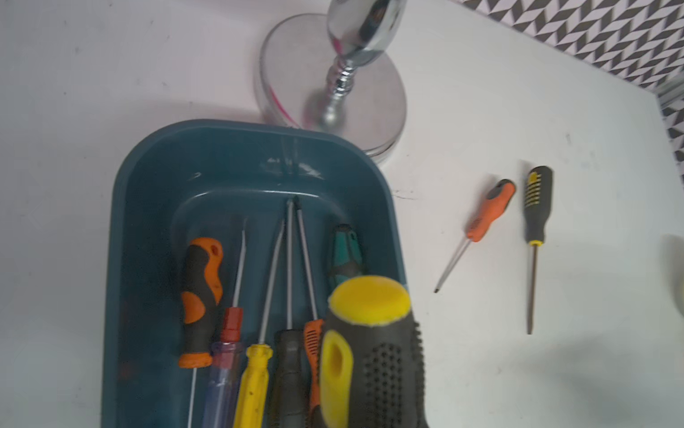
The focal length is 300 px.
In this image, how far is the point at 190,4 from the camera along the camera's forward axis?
0.300 meters

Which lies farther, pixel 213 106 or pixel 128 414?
pixel 213 106

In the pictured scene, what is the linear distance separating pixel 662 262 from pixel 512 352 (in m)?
0.360

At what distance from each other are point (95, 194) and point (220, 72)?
0.141 m

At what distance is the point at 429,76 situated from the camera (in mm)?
394

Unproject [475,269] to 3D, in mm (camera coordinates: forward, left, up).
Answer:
(318, -146, -57)

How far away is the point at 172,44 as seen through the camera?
0.281m

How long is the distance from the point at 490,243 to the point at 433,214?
79 mm

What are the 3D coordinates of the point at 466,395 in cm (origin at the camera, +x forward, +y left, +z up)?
(26.7, -11.8, -16.1)

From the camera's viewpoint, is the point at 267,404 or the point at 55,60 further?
the point at 55,60

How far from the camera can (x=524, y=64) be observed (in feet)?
1.576

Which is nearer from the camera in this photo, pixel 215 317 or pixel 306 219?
pixel 215 317

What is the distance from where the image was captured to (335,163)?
0.237 metres

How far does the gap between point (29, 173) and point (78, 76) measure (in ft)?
0.260

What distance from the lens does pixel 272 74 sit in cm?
28.3

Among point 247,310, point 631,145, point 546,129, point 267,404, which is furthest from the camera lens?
point 631,145

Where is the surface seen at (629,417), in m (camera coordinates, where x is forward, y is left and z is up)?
(0.324, -0.343, -0.227)

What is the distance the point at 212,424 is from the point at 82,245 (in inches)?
5.56

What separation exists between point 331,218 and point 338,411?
216 mm

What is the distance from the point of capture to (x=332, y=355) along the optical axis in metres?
0.060

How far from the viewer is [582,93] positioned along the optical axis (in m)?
0.517

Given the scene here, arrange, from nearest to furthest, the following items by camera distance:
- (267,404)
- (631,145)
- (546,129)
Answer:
(267,404)
(546,129)
(631,145)

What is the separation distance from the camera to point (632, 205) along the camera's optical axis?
0.463 m
